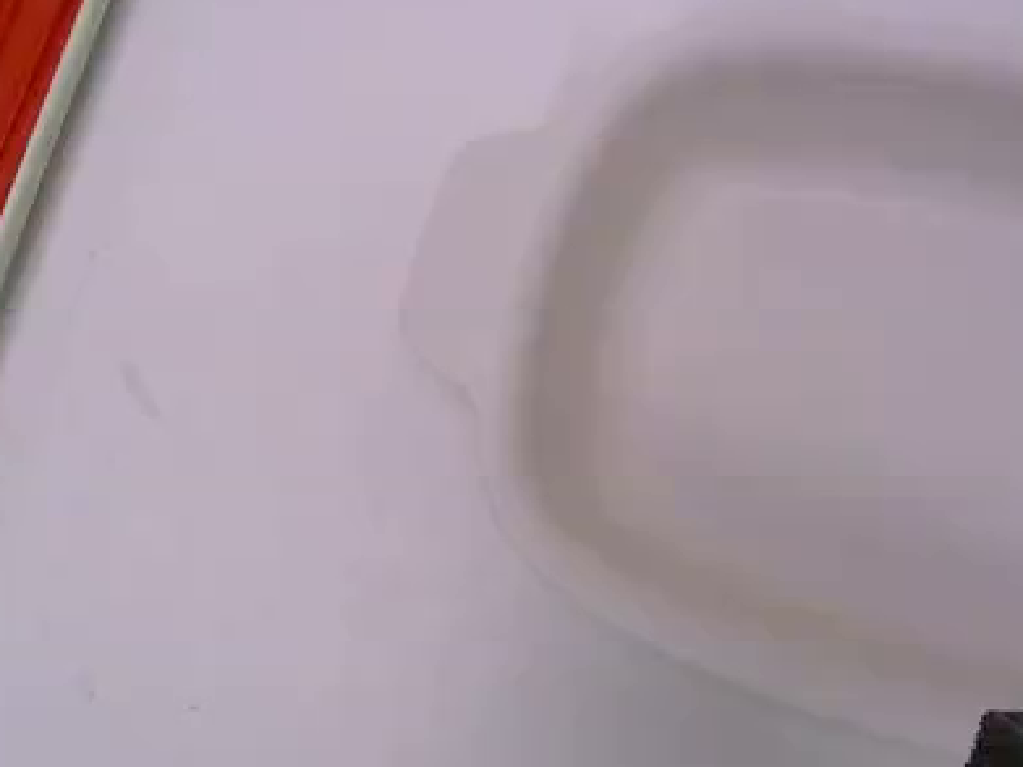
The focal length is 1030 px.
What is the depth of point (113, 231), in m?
0.29
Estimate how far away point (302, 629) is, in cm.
26.3
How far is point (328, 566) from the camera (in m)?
0.27
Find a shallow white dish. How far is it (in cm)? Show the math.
Location: (880, 367)
Edge pixels: (834, 713), (895, 53)
Size in the image = sqrt((895 - 834)^2 + (713 - 53)^2) = 663 px
Actual size ≈ 14.4 cm
Depth = focal length * actual size / size in the image = 1030 * 14.4 / 663 = 22.4 cm
